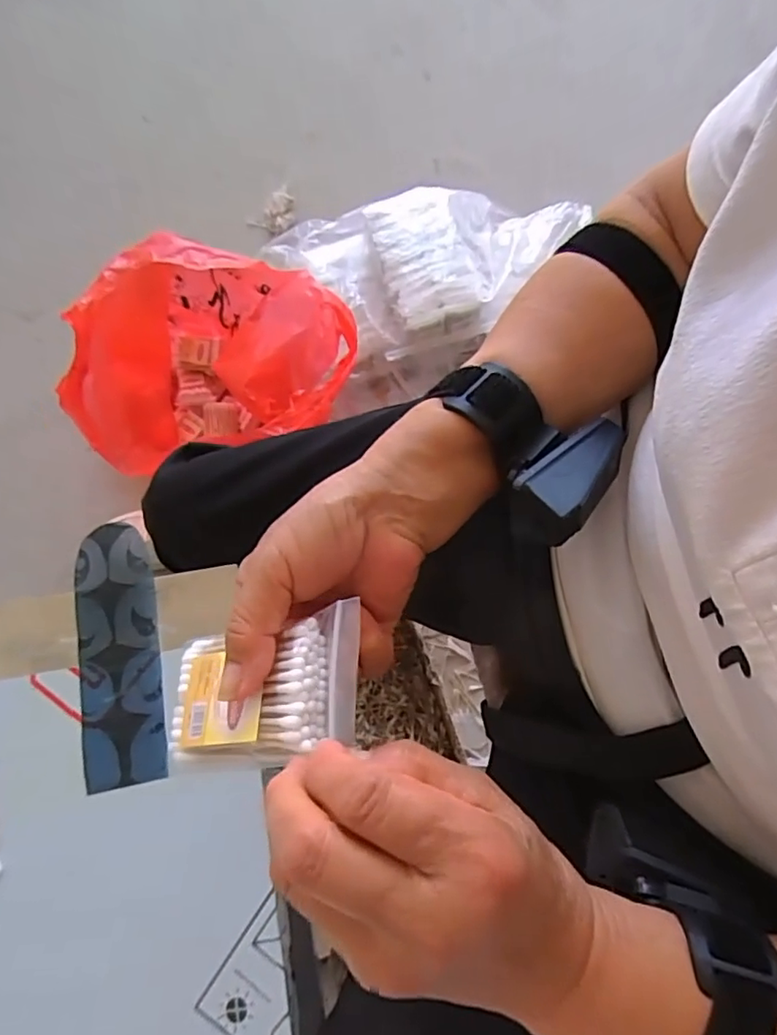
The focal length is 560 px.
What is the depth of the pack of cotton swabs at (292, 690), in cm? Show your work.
Edges: (173, 718), (357, 669)
Actual size ≈ 8.0 cm
Size in pixels = √((357 - 173)² + (718 - 669)²) = 190 px
Depth = focal length × actual size / size in pixels = 560 × 8.0 / 190 = 23.6 cm
